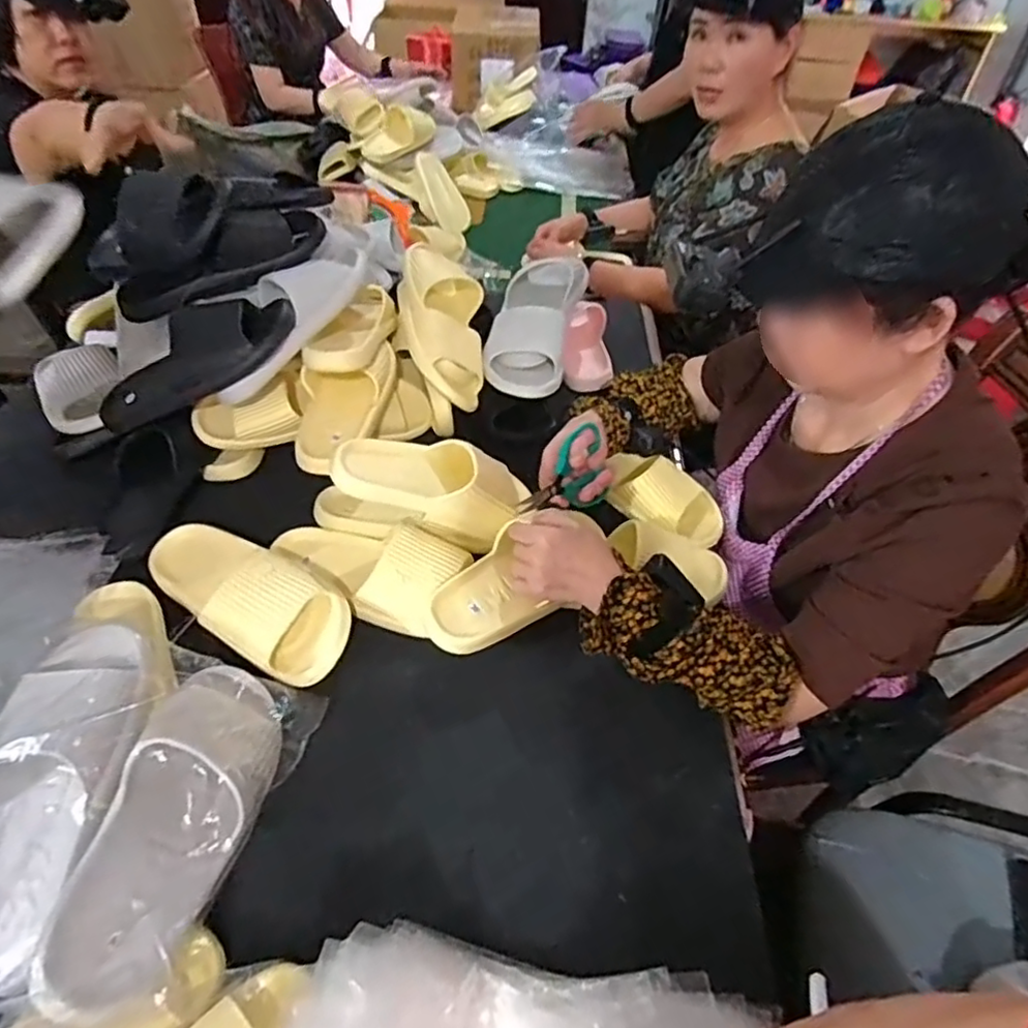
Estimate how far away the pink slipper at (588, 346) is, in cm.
105.6
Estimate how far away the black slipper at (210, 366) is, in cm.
76.6
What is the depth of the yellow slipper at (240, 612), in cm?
67.0
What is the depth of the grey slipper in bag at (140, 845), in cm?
50.5
